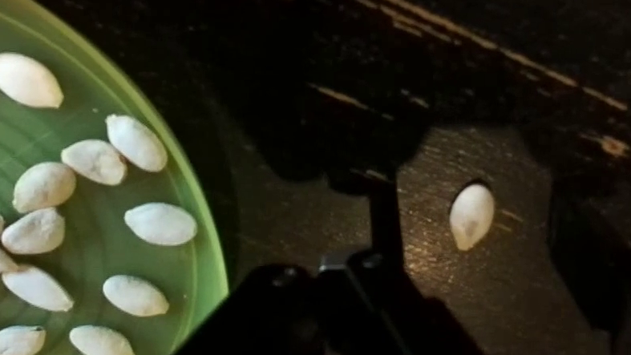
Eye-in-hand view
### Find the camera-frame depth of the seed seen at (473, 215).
The seed seen at (473, 215) sits about 16.9 cm away.

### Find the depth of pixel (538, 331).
Pixel (538, 331) sits about 18.2 cm away.

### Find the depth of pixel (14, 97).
Pixel (14, 97) sits about 16.5 cm away.

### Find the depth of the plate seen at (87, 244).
The plate seen at (87, 244) sits about 18.2 cm away.

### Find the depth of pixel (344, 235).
Pixel (344, 235) sits about 17.8 cm away.

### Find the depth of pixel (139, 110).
Pixel (139, 110) sits about 15.8 cm away.

